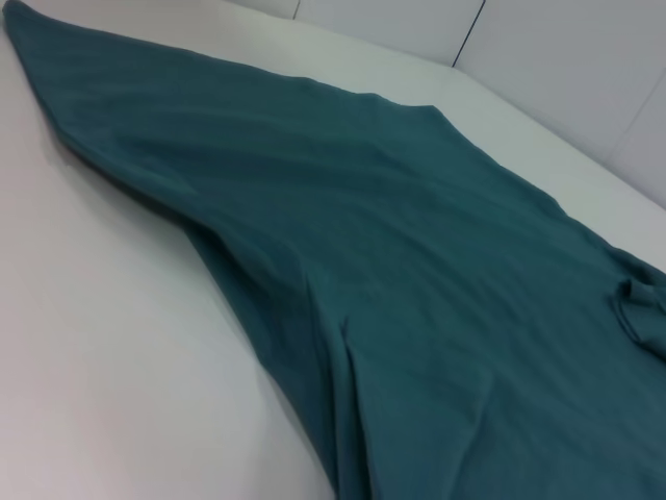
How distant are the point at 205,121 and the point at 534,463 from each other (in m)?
0.363

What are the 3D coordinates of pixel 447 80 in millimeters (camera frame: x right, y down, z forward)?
(214, -306, 1121)

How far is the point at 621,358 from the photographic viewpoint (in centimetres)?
44.8

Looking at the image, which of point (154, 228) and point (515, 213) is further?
point (515, 213)

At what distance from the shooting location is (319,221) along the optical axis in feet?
1.492

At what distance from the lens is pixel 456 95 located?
104.0 centimetres

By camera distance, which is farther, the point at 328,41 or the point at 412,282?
the point at 328,41

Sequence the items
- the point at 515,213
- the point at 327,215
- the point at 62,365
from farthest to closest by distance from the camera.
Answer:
the point at 515,213 → the point at 327,215 → the point at 62,365

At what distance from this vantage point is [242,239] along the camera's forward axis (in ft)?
1.129

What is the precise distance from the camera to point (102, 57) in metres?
0.558

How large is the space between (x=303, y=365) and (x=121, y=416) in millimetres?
86

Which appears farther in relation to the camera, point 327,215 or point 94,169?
point 327,215

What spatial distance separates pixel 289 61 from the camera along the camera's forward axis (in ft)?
2.647

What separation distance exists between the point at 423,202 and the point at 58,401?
381mm

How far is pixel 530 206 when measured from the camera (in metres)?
0.666

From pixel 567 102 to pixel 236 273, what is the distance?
2.955 ft

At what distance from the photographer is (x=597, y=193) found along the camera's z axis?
0.852 meters

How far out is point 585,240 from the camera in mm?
638

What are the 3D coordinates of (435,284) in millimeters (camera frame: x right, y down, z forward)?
(74, 21, 432)

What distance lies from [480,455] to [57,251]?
0.744 ft

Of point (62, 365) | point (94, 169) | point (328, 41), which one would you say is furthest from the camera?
point (328, 41)

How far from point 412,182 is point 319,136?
98mm

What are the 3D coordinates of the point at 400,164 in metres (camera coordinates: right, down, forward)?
(0.072, -0.089, 0.622)
